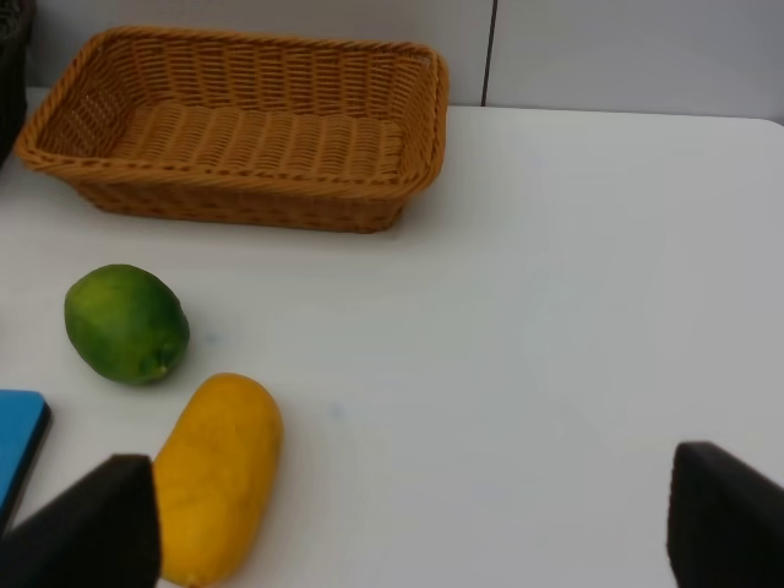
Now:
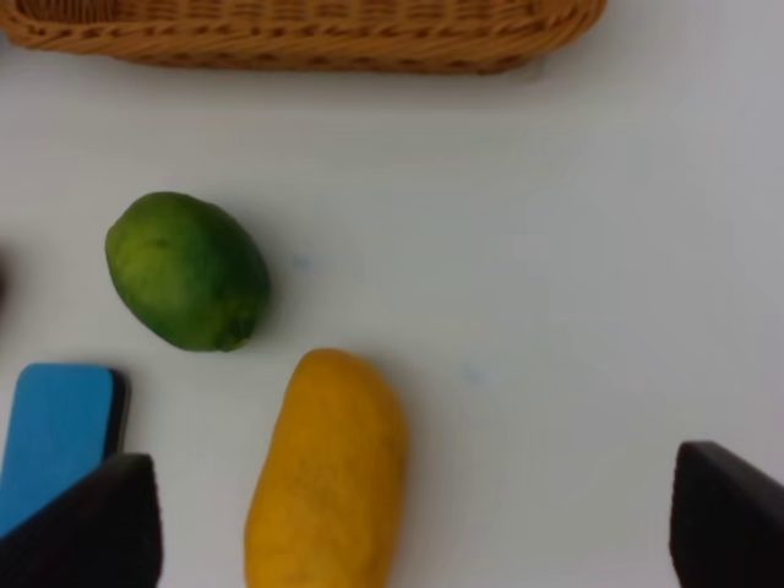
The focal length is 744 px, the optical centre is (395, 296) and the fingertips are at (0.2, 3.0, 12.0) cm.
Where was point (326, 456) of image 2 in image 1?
[221, 422]
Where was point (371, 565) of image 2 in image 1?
[245, 501]
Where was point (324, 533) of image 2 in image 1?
[210, 473]
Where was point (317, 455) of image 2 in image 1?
[214, 421]
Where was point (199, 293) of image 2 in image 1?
[138, 320]
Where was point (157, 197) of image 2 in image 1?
[115, 265]
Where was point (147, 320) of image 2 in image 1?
[87, 349]
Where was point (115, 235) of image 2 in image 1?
[78, 285]
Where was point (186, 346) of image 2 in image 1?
[115, 372]
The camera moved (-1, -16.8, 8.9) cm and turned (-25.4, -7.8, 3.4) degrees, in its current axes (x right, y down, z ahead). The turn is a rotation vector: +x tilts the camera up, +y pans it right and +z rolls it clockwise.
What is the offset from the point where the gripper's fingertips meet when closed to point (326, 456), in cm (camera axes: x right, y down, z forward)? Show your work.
Match in image 1: (221, 422)
Lens distortion: small
Corrected for the turn = (221, 422) rotated by (25.4, 7.8, -3.4) degrees = (322, 93)
Disparity in y = 93 - 456 = -363 px
Pixels from centre = 93 - 296 = -203 px
Depth = (focal length · move down - pixels from centre · move ahead) / disparity = (744 · (-16.8) - (-203) · 8.9) / (-363) = (-12499.2 - (-1806.7)) / (-363) = -10692.5 / (-363) = 29.5 cm
Right of the camera = (x - centre x) · depth / focal length = (326 - 395) · 29.5 / 744 = -2.7 cm
Down from the camera = (y - centre y) · depth / focal length = (456 - 296) · 29.5 / 744 = 6.3 cm
Offset = (right, down, depth) - fingertips = (-2.7, 6.3, 29.5) - (0.2, 3.0, 12.0) = (-2.9, 3.3, 17.5) cm
Would closing now pinch that exact spot? no
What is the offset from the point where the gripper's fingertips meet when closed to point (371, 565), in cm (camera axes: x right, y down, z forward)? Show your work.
Match in image 1: (245, 501)
Lens distortion: small
Corrected for the turn = (245, 501) rotated by (25.4, 7.8, -3.4) degrees = (354, 169)
Disparity in y = 169 - 565 = -396 px
Pixels from centre = 169 - 296 = -127 px
Depth = (focal length · move down - pixels from centre · move ahead) / disparity = (744 · (-16.8) - (-127) · 8.9) / (-396) = (-12499.2 - (-1130.3)) / (-396) = -11368.9 / (-396) = 28.7 cm
Right of the camera = (x - centre x) · depth / focal length = (371 - 395) · 28.7 / 744 = -0.9 cm
Down from the camera = (y - centre y) · depth / focal length = (565 - 296) · 28.7 / 744 = 10.4 cm
Offset = (right, down, depth) - fingertips = (-0.9, 10.4, 28.7) - (0.2, 3.0, 12.0) = (-1.1, 7.4, 16.7) cm
Would closing now pinch that exact spot? no
